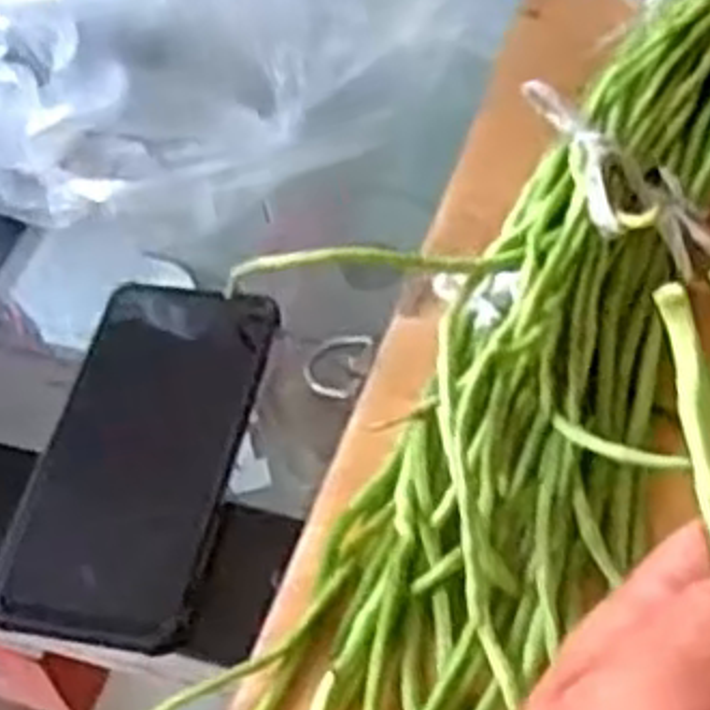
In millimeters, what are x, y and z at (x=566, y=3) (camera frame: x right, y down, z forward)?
(104, -172, 632)

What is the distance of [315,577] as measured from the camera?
18.13 inches

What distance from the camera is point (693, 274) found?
0.502 metres

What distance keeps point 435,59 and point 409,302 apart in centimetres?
14.5

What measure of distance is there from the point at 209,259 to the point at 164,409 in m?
0.124

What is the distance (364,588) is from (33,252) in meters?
0.287

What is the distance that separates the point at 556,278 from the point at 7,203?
282mm

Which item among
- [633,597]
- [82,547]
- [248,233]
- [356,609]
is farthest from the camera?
[248,233]

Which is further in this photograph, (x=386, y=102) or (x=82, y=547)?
(x=82, y=547)

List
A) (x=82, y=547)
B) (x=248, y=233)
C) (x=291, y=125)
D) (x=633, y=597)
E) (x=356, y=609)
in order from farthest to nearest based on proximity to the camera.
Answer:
(x=248, y=233), (x=82, y=547), (x=291, y=125), (x=356, y=609), (x=633, y=597)

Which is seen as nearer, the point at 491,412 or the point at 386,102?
the point at 491,412

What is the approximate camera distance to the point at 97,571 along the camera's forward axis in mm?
724

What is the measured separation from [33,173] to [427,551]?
0.286 m

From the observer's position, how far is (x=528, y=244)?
490 mm

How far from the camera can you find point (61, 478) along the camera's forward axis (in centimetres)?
71.9

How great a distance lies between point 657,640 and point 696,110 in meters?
0.319

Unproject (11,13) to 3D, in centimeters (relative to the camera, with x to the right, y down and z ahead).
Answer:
(-14.8, -14.6, 54.7)

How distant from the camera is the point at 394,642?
438 millimetres

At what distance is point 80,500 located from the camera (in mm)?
725

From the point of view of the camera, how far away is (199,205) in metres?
0.593

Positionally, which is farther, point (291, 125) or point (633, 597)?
point (291, 125)

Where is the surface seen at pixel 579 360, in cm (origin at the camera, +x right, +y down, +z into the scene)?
(8.4, 0.2, 47.4)

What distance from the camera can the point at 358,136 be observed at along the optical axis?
2.053ft
